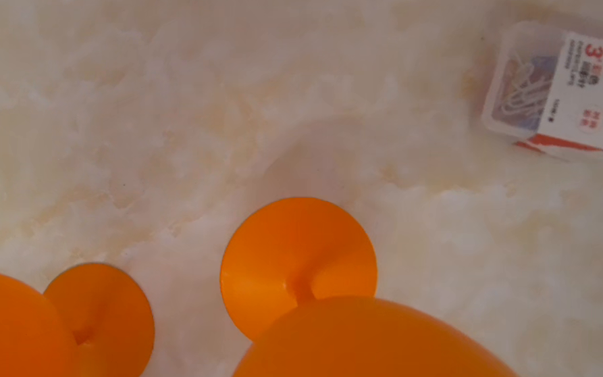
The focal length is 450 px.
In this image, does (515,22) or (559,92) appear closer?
(559,92)

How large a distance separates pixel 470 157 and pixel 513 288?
70mm

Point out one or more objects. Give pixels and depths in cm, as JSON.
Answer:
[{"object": "marble-patterned tabletop", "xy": [186, 44], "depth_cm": 27.1}]

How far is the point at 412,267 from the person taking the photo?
0.267 m

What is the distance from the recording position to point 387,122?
27.6cm

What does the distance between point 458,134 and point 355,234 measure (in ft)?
0.249

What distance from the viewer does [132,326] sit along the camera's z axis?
245mm

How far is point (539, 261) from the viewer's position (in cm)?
27.4

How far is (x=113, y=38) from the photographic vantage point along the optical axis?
26.7cm

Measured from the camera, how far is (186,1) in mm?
274

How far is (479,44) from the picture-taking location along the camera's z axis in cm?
28.6

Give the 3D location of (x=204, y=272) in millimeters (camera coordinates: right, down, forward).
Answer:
(-57, 46, 255)

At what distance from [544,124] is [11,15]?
303mm

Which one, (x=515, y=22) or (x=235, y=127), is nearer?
(x=235, y=127)

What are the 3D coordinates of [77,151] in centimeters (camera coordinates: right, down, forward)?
(-13.6, -2.2, 25.6)

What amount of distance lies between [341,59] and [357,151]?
50 millimetres

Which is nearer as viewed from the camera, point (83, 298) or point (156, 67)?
point (83, 298)

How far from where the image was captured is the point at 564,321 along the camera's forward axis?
272mm
